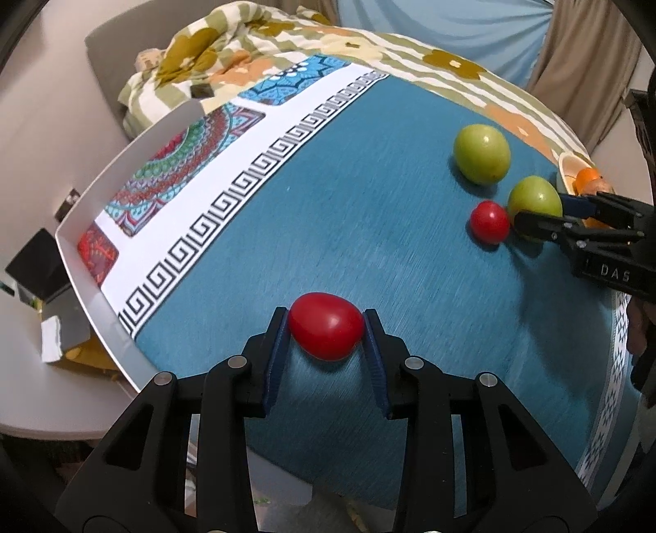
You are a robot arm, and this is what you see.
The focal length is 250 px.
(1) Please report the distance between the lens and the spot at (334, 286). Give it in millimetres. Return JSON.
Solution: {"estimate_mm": 154}
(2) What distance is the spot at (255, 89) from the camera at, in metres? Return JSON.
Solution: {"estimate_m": 0.262}
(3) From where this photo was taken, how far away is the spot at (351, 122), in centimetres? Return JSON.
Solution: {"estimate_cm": 23.1}
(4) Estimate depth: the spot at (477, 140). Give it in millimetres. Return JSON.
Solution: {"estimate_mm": 165}
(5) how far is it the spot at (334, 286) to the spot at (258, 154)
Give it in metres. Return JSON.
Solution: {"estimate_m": 0.136}
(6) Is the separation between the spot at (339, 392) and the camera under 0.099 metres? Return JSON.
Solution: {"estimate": false}
